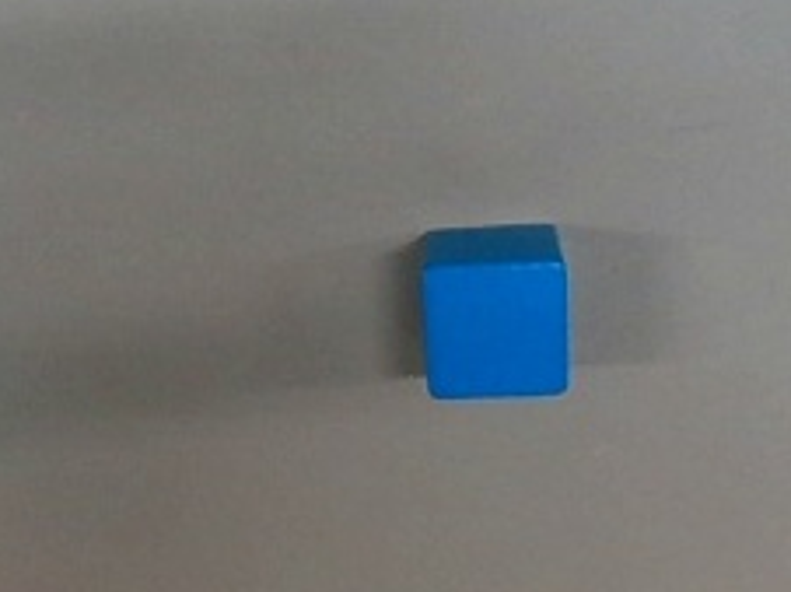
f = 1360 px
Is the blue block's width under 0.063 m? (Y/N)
Y
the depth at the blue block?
about 0.47 m
